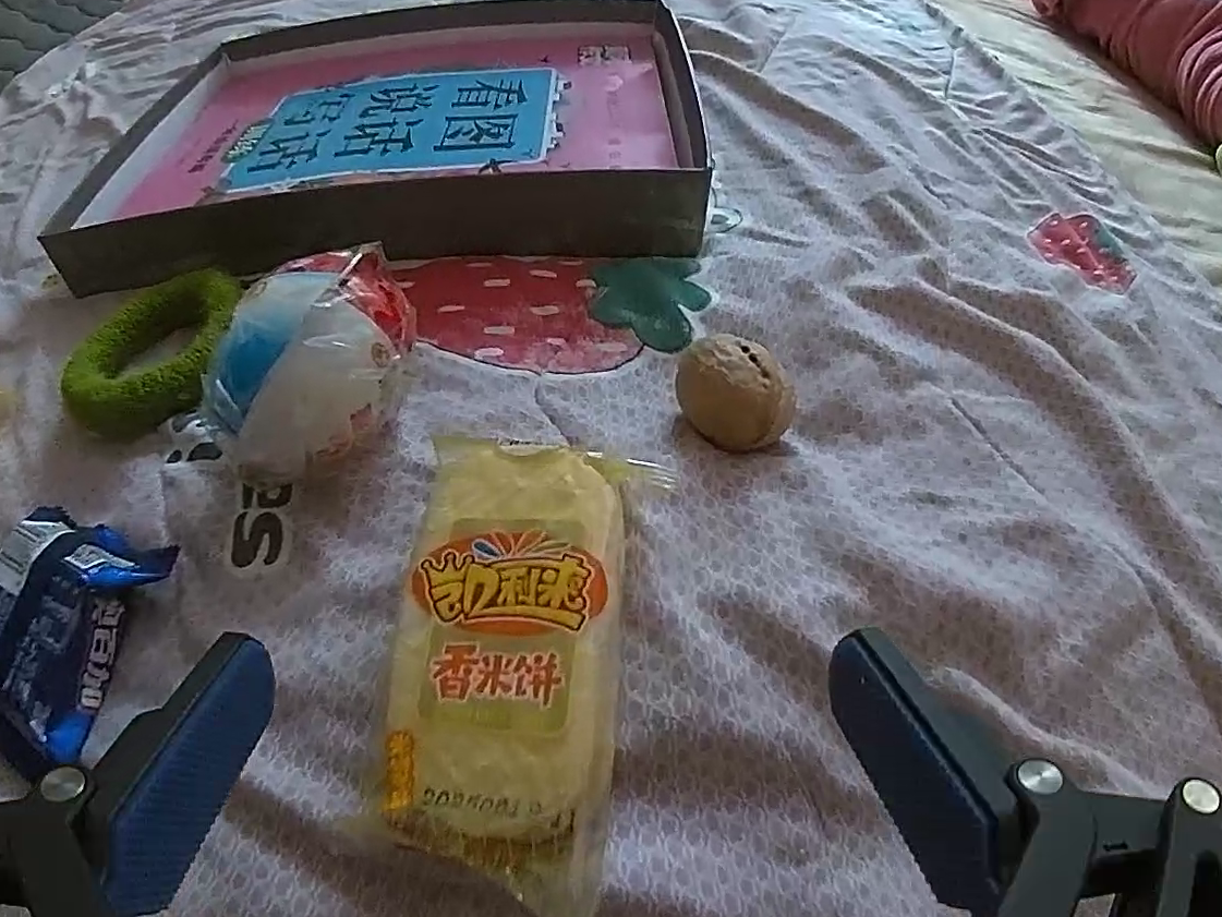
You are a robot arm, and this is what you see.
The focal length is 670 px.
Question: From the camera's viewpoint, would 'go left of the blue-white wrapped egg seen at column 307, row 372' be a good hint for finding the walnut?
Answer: No

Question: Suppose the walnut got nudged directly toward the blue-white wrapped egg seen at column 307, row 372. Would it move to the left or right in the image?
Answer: Left

